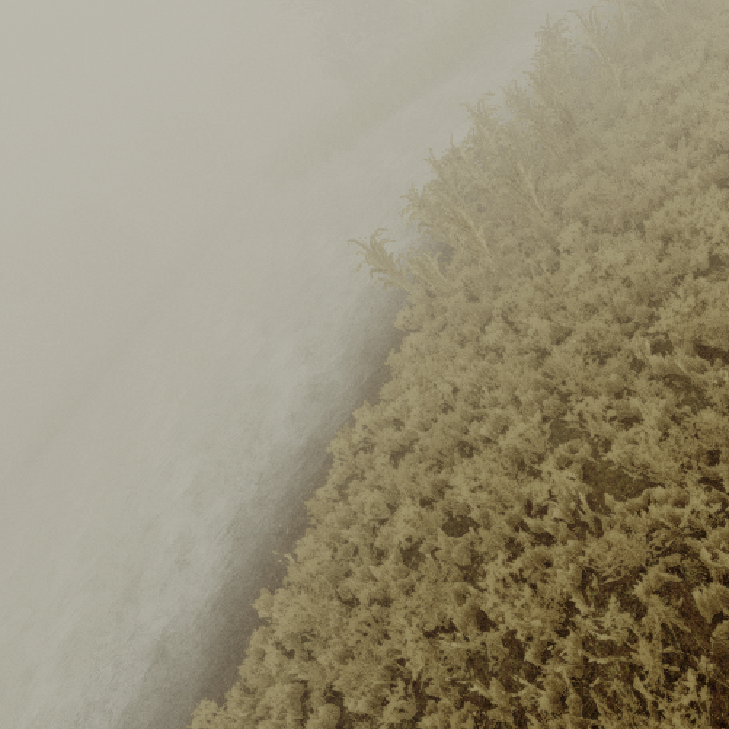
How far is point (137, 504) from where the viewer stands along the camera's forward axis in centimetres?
1682

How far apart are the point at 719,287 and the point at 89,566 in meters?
19.1

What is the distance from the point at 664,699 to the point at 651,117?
9.59m

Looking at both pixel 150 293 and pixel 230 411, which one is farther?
pixel 150 293

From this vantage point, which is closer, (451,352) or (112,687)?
(451,352)

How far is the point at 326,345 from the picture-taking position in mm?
13498

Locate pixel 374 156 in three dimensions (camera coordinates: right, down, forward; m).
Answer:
(0.53, -10.76, 23.37)

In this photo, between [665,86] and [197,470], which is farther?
[197,470]

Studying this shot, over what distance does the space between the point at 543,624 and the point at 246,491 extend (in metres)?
8.22

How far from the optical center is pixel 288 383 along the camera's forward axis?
13797mm

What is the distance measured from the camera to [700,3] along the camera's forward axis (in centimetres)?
988

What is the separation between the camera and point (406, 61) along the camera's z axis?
2419 cm

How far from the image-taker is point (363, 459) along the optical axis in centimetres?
850

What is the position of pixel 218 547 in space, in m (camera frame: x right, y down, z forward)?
(-3.31, 4.14, 10.94)

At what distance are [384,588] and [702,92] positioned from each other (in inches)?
398

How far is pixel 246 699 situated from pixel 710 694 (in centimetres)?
586

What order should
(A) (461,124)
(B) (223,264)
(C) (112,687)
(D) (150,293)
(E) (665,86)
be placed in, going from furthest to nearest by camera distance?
(D) (150,293) > (B) (223,264) > (A) (461,124) > (C) (112,687) > (E) (665,86)

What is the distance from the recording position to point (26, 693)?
13755mm

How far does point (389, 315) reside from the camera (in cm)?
1185

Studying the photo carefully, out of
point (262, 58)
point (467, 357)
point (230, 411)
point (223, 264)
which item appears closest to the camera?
point (467, 357)

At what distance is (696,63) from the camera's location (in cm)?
852
